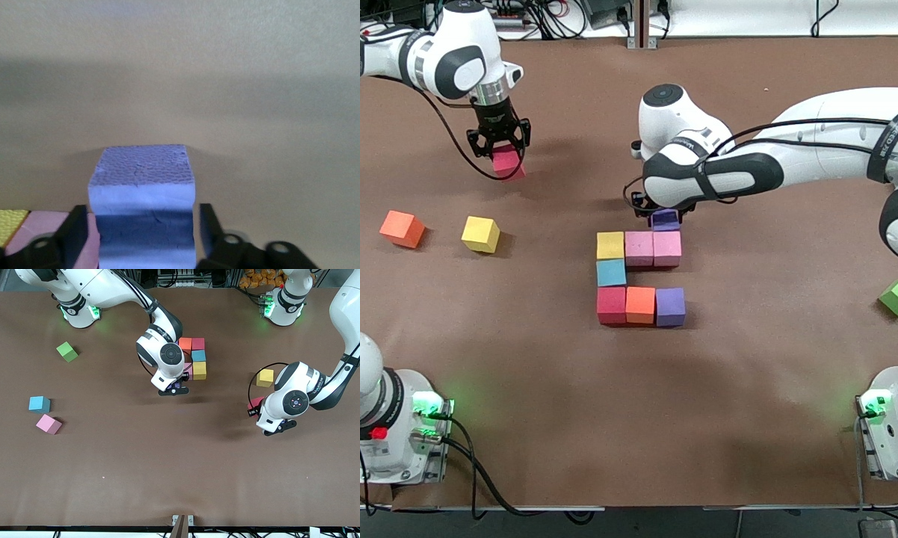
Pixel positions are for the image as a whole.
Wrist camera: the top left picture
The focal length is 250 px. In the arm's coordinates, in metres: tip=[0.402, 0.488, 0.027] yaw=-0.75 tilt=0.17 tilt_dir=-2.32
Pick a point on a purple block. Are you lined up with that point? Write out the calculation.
Purple block: pixel (142, 214)
Where the gripper would land: (144, 211)
Gap right in the picture ≈ 0.001 m
Gap up in the picture ≈ 0.018 m
Picture right, in the arm's axes = (cos(yaw), sin(yaw)) = (cos(-0.75), sin(-0.75)) = (0.732, -0.682)
Picture up, in the arm's axes = (-sin(yaw), cos(yaw)) = (0.682, 0.732)
Move = gap right × picture right + gap up × picture up = 0.001 × (0.732, -0.682) + 0.018 × (0.682, 0.732) = (0.013, 0.012) m
Goal = tip + move = (0.402, 0.488) + (0.013, 0.012) = (0.415, 0.500) m
Distance to move = √(0.013² + 0.012²) = 0.018 m
Lined up (within 0.02 m)? 0.018 < 0.02, so yes
